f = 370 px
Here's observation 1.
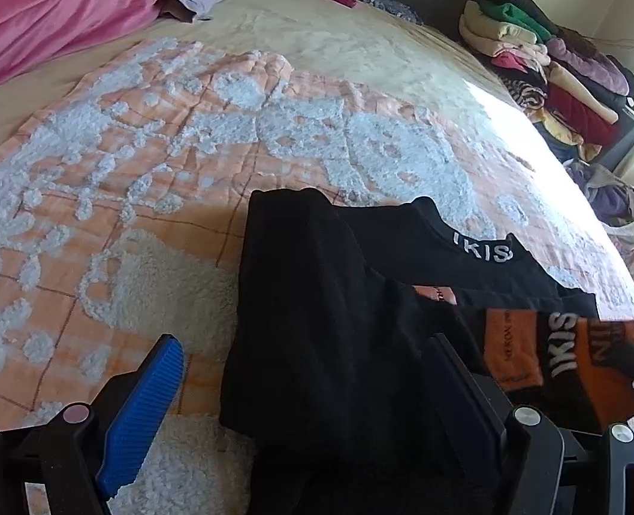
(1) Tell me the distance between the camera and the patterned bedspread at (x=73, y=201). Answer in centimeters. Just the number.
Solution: 22.5
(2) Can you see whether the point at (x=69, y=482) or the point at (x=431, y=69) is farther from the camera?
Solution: point at (x=431, y=69)
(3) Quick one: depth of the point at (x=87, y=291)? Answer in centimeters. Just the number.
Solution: 19.3
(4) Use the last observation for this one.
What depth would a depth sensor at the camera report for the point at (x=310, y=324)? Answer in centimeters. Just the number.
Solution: 18.1
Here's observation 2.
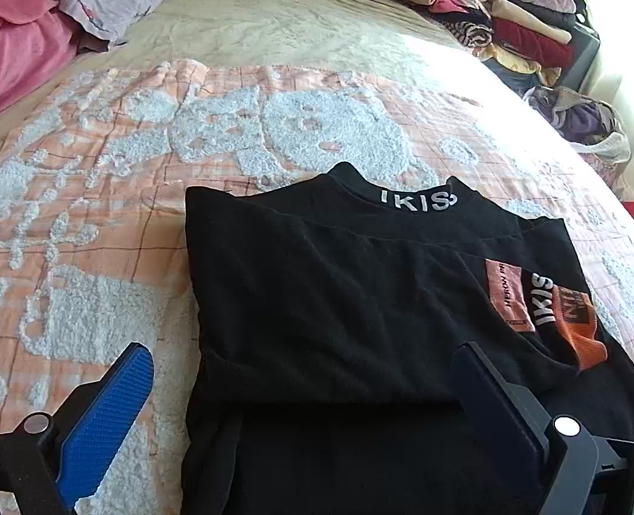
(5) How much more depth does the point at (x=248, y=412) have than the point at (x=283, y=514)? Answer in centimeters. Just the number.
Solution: 4.0
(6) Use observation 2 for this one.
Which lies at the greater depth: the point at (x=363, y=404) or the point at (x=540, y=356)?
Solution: point at (x=540, y=356)
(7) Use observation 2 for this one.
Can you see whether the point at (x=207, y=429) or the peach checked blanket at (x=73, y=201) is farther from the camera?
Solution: peach checked blanket at (x=73, y=201)
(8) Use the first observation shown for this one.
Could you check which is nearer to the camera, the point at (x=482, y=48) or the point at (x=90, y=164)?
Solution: point at (x=90, y=164)
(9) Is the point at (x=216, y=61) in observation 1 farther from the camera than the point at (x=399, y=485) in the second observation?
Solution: yes
